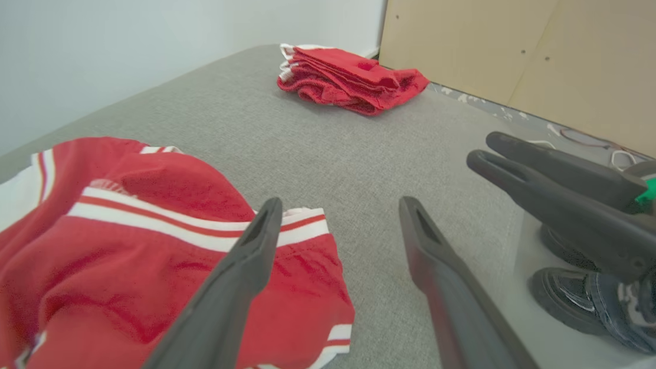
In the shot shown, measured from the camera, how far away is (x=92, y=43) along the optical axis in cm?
45.1

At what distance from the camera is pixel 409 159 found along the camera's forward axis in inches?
12.62

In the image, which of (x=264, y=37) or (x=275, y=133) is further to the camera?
(x=264, y=37)

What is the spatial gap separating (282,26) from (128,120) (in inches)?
22.09

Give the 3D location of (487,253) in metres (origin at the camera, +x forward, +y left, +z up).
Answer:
(0.255, -0.149, -0.064)

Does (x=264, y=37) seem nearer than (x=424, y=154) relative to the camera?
No

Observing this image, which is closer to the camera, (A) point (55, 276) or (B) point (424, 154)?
(A) point (55, 276)

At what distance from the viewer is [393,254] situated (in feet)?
0.769

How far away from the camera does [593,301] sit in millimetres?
436

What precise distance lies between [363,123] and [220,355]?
1.061 ft

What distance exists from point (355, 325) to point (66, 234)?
165mm

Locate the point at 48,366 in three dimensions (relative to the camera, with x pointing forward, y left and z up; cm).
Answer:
(8.6, 9.0, -5.8)

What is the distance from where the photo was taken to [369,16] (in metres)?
1.086

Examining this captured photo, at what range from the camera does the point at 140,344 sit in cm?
9.8

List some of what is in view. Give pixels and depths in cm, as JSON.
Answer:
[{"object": "tan board", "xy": [549, 49], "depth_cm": 93.3}]

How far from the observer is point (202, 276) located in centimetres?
12.8

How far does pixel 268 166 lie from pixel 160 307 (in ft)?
0.609

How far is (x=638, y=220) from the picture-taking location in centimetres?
9.8
